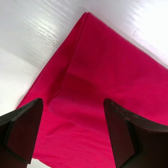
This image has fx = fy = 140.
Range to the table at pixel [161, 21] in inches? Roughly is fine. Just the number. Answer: 5
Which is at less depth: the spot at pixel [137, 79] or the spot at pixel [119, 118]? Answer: spot at pixel [119, 118]
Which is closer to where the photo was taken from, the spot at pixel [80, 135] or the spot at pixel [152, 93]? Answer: spot at pixel [152, 93]
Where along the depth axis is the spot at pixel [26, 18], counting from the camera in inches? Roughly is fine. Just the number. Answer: 5
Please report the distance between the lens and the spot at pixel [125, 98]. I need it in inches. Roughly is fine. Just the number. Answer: 7
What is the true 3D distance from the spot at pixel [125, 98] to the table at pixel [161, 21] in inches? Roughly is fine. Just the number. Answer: 4
